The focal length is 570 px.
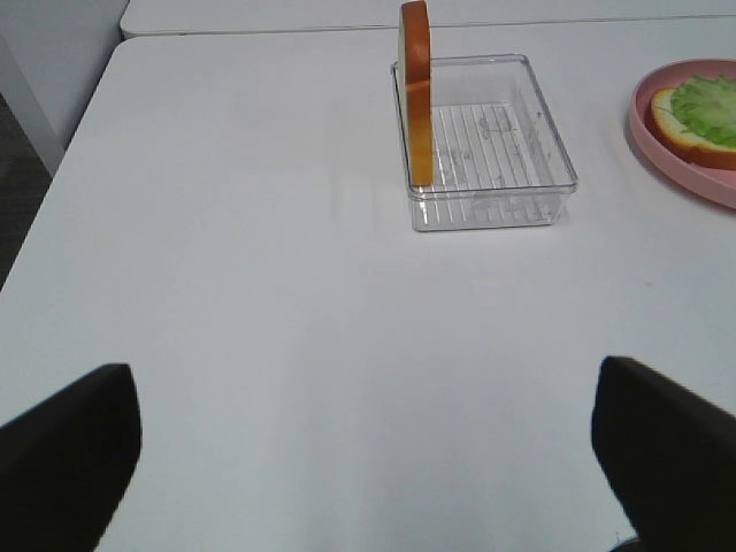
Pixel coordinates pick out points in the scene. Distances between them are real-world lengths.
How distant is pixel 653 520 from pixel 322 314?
1.108 feet

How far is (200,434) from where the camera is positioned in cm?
36.9

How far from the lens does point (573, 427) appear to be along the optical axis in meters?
0.37

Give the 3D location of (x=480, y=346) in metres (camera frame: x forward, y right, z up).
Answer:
(0.406, 0.082, -0.069)

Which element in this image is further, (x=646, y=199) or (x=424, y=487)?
(x=646, y=199)

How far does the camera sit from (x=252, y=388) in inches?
15.31

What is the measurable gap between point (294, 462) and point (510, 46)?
1.729 feet

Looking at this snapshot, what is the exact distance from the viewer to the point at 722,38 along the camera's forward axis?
66.6cm

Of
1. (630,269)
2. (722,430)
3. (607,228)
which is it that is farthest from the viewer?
(607,228)

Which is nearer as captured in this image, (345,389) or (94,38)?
(345,389)

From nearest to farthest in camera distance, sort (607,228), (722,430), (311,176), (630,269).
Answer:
(722,430), (630,269), (607,228), (311,176)

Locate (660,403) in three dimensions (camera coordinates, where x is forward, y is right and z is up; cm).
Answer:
(9.6, 4.9, -2.6)

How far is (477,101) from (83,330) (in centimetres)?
42.4

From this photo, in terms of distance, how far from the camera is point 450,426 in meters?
0.37

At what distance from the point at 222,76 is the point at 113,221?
0.23m

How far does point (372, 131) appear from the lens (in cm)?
56.9

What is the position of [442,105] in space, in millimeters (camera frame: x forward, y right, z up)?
(592, 79, 152)

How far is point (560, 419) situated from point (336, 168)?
0.959ft

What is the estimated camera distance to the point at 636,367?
110mm

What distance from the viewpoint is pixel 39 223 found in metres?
0.49

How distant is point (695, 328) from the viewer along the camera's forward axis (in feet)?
1.36

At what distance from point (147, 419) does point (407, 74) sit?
1.017ft

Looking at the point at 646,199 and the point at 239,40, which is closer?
the point at 646,199
